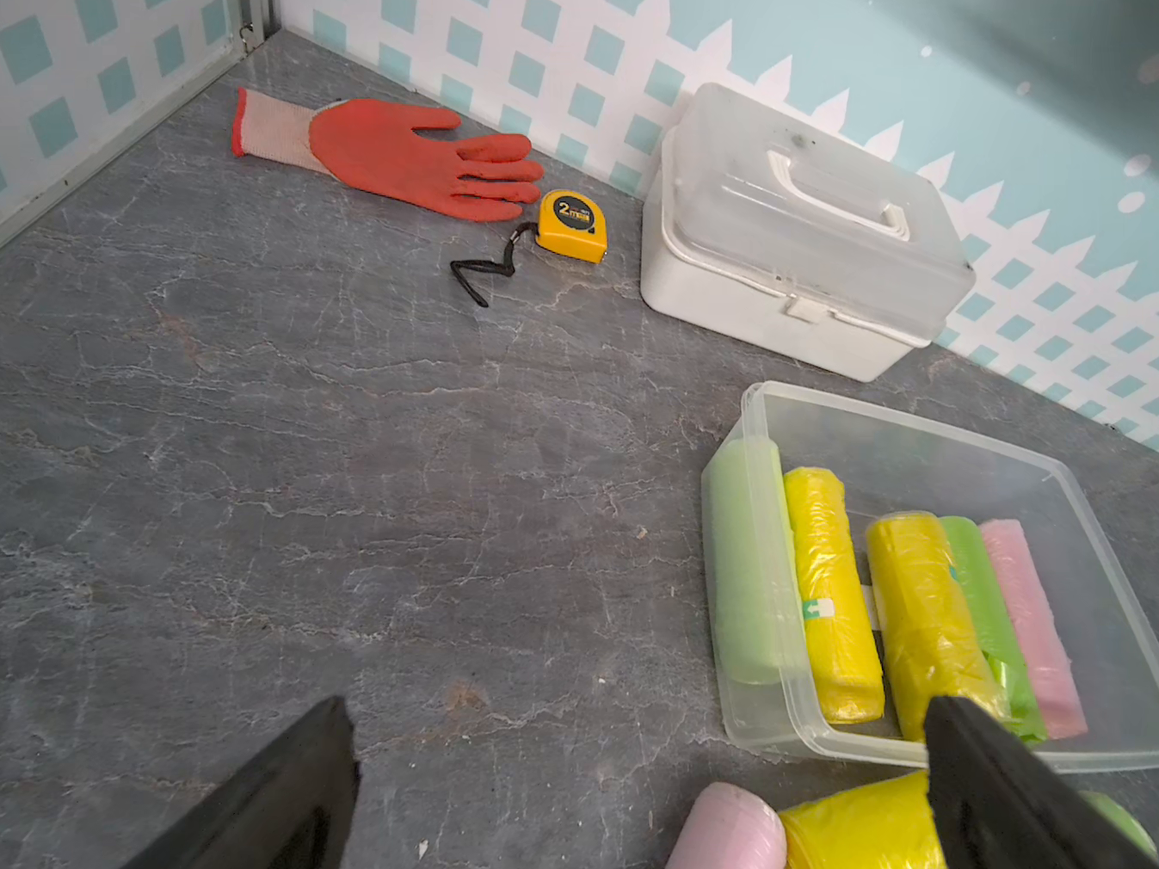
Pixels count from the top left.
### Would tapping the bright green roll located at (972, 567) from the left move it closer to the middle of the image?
no

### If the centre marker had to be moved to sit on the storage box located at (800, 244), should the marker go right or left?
right

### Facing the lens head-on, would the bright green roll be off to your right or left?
left

